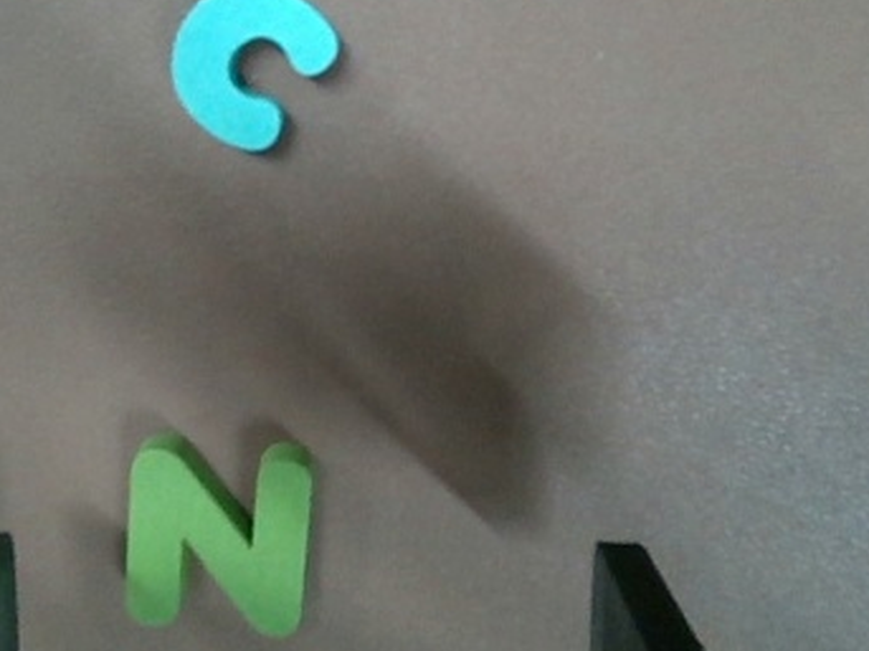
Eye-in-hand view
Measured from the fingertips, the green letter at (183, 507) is 25 mm away.
